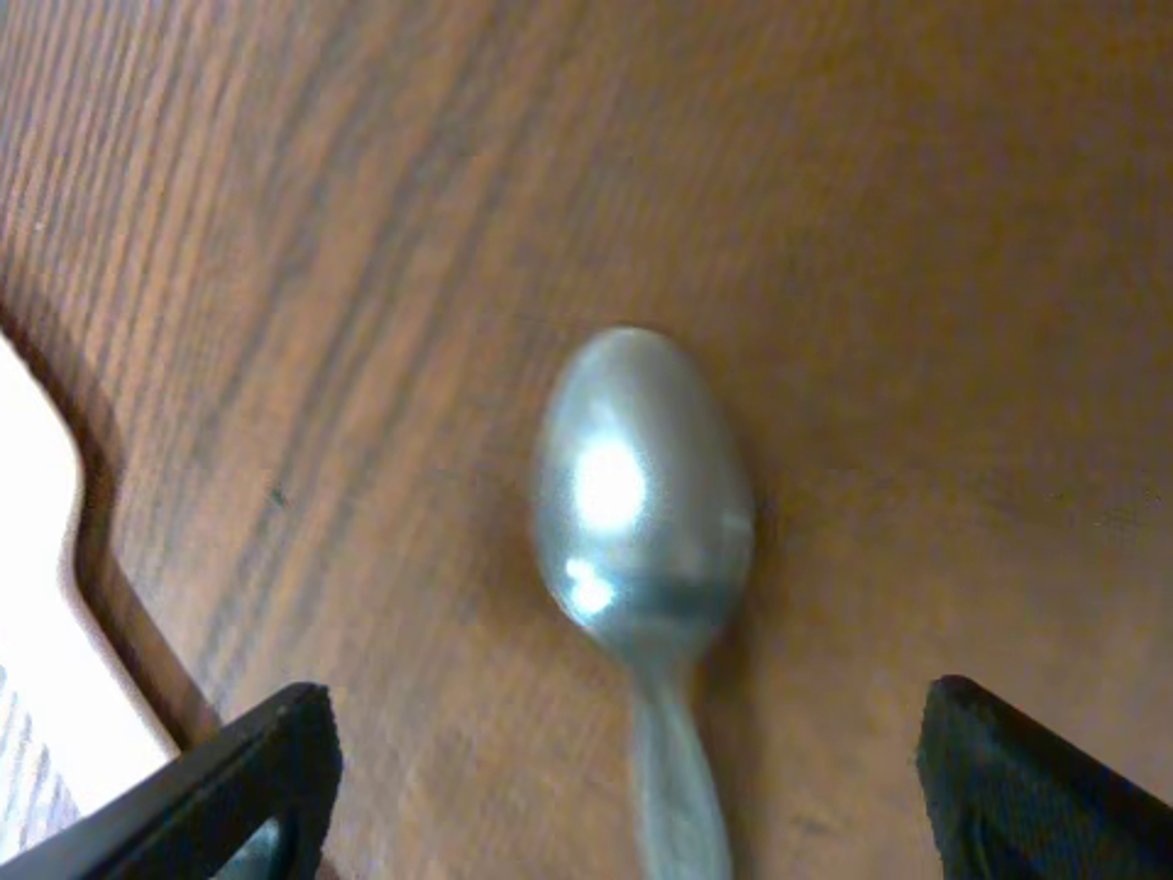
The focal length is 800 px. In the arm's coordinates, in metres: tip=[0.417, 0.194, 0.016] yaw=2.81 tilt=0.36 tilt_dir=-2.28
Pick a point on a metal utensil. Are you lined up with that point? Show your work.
Metal utensil: pixel (641, 477)
Going straight down, the gripper lands at: (608, 650)
Offset right in the picture ≈ 0.005 m
Offset up in the picture ≈ 0.026 m
Picture right, in the arm's axes = (cos(yaw), sin(yaw)) = (cos(2.81), sin(2.81)) = (-0.946, 0.326)
Picture up, in the arm's axes = (-sin(yaw), cos(yaw)) = (-0.326, -0.946)
Move = offset right · picture right + offset up · picture up = 0.005 · (-0.946, 0.326) + 0.026 · (-0.326, -0.946) = (-0.013, -0.023) m
Goal = tip + move = (0.417, 0.194) + (-0.013, -0.023) = (0.404, 0.171) m
Length of the move = √((-0.013)² + (-0.023)²) = 0.026 m
Lined up (within 0.02 m)? 0.026 ≥ 0.02, so no
